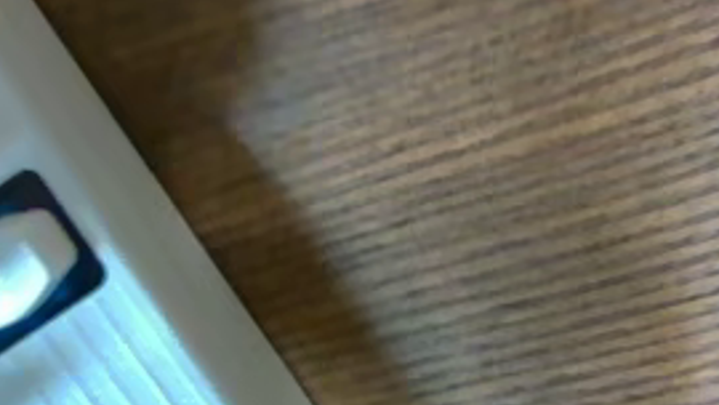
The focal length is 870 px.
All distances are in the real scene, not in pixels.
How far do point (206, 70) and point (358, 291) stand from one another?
3.3 cm

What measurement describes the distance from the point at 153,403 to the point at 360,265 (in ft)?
0.098

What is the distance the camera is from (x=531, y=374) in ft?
0.356

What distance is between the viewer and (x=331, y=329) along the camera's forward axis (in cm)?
11.2

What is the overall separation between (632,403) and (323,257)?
42mm

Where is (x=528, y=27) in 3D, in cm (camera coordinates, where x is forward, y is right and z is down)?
(9.5, 1.8, -1.9)

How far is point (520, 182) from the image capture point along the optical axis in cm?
10.1

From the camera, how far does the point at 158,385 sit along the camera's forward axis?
0.096 m

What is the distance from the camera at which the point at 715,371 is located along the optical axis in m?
0.104

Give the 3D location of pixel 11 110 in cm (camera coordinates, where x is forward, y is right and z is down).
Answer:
(8.9, -3.7, -1.0)

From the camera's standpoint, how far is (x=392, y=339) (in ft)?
0.363

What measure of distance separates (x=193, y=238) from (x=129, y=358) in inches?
0.73

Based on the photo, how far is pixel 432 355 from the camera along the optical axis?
0.361ft

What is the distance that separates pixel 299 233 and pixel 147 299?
22 millimetres

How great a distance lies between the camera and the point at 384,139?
102 mm

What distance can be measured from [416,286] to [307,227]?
0.050ft

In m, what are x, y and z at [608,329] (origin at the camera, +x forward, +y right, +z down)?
(0.105, 0.030, 0.015)

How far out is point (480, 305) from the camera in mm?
107
